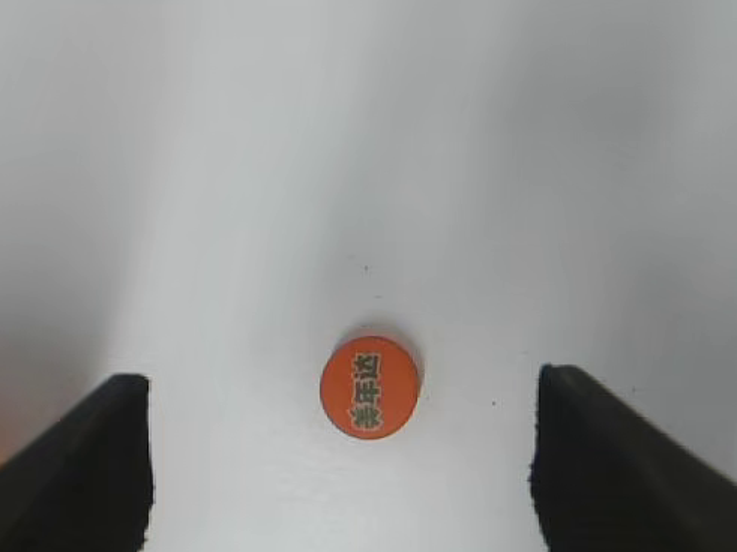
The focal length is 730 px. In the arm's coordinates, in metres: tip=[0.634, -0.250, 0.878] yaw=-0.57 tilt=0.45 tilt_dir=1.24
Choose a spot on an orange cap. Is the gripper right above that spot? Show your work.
Orange cap: at (370, 380)
Spot straight below the gripper: (372, 368)
Offset right in the picture ~ -0.001 m
Offset up in the picture ~ -0.004 m
Picture right, in the arm's axes = (cos(yaw), sin(yaw)) = (cos(-0.57), sin(-0.57)) = (0.842, -0.540)
Picture up, in the arm's axes = (-sin(yaw), cos(yaw)) = (0.540, 0.842)
Move = offset right * picture right + offset up * picture up = -0.001 * (0.842, -0.540) + (-0.004) * (0.540, 0.842) = (-0.003, -0.003) m
Target = tip + move = (0.634, -0.250) + (-0.003, -0.003) = (0.631, -0.253) m
Distance to move = sqrt((-0.003)**2 + (-0.003)**2) = 0.004 m
Lined up (within 0.02 m)? 0.004 < 0.02, so yes
